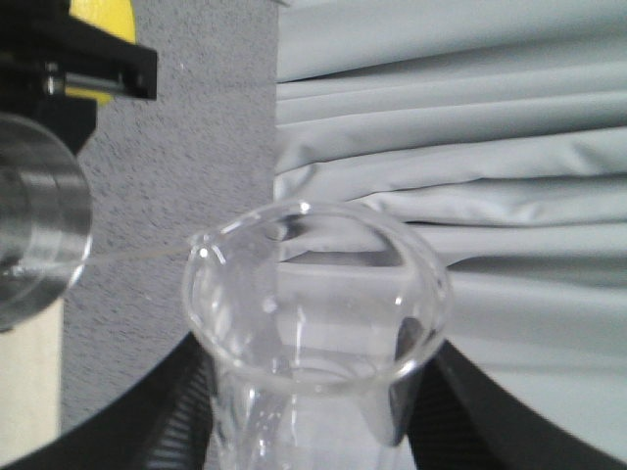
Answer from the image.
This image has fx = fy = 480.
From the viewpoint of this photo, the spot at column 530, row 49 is 53.4 centimetres away.
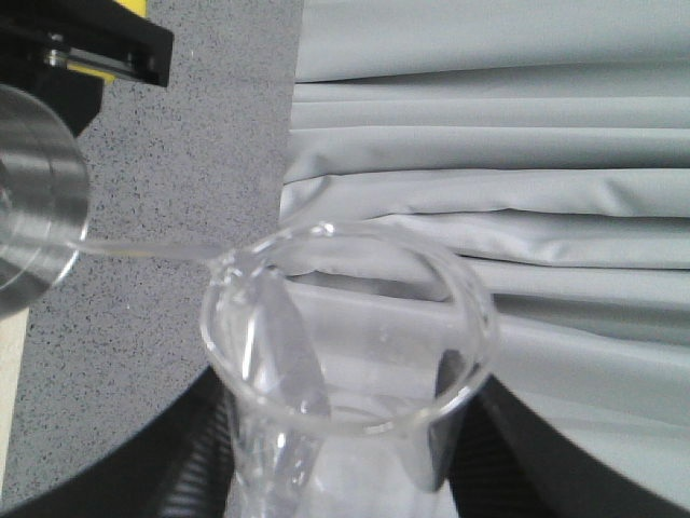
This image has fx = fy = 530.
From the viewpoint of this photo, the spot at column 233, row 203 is 51.0 centimetres away.
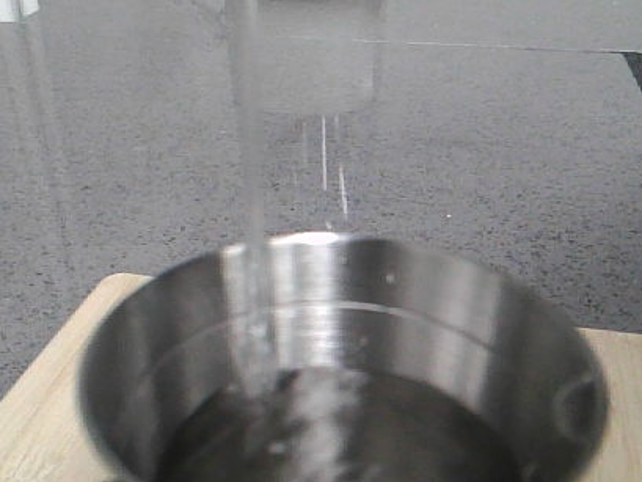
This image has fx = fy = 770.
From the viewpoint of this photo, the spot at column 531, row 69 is 67.9 centimetres away.
